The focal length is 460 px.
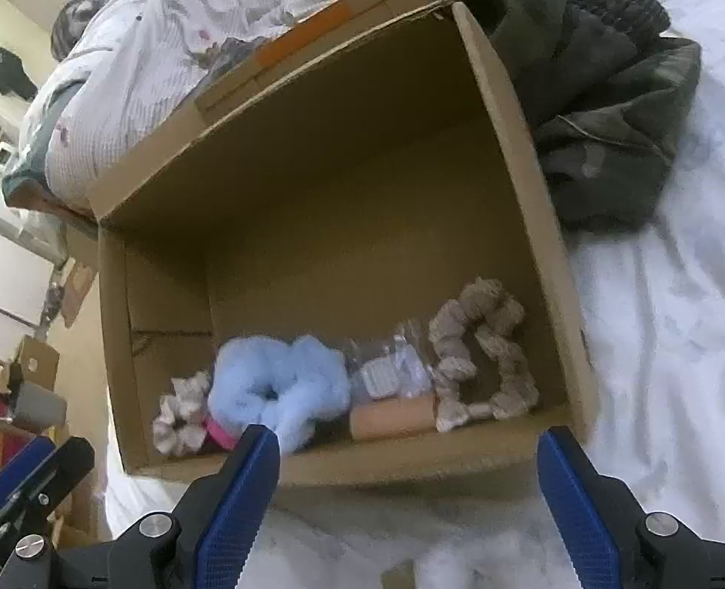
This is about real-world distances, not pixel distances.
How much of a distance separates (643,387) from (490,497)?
98mm

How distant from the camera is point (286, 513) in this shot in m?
0.281

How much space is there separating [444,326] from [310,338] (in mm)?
88

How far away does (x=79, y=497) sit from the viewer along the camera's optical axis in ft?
4.400

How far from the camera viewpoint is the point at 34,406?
1486 mm

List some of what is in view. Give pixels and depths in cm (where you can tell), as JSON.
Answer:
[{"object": "blue scrunchie", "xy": [280, 378], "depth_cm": 28.2}, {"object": "cardboard tube", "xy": [390, 419], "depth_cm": 24.7}, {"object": "small clear packet", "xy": [390, 372]}, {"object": "beige scrunchie", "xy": [479, 359], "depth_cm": 24.5}]

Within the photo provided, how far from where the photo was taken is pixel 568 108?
234mm

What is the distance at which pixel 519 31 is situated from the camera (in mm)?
215

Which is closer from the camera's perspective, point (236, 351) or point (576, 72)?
point (576, 72)

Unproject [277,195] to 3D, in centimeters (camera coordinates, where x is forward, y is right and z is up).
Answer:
(32.8, -6.2, 7.2)

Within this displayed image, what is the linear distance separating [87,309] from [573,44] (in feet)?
7.410

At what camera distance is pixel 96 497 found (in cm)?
125.0

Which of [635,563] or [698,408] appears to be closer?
[635,563]

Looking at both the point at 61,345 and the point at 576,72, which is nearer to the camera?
the point at 576,72

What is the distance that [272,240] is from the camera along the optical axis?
34.2cm

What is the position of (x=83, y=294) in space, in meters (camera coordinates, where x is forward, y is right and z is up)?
(2.057, -1.436, 0.014)

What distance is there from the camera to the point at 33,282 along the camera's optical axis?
2.311 metres

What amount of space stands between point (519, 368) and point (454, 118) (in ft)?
0.493
